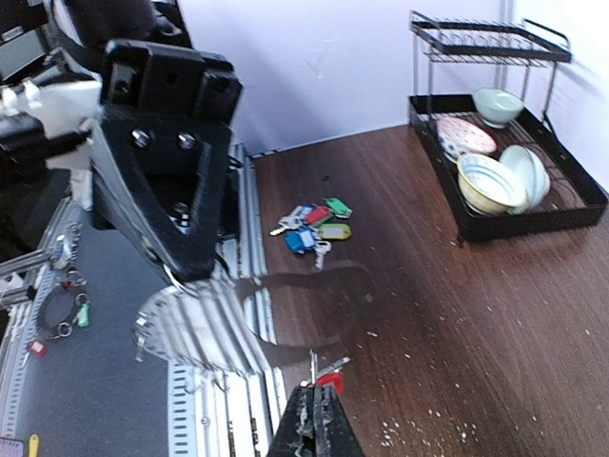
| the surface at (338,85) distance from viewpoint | 69.9 cm |
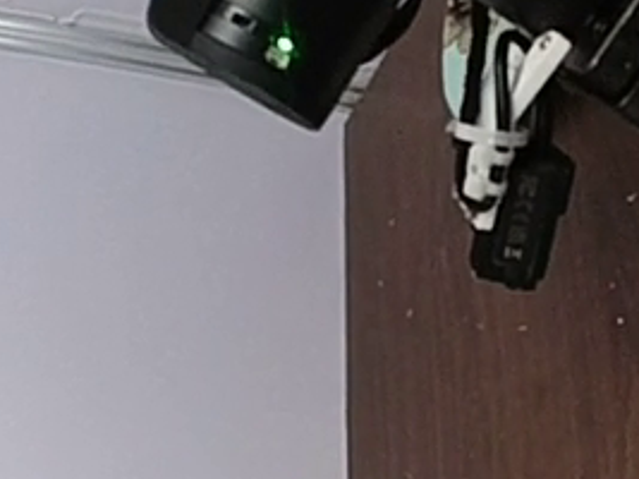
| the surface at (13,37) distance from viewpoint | 89.7 cm |
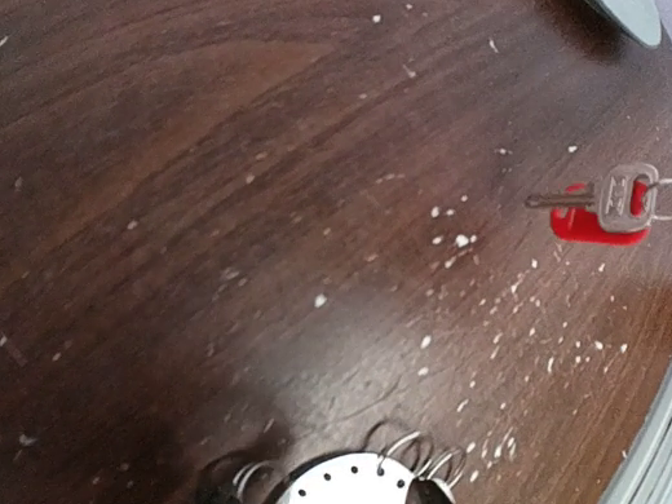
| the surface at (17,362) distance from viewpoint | 8.6 cm |
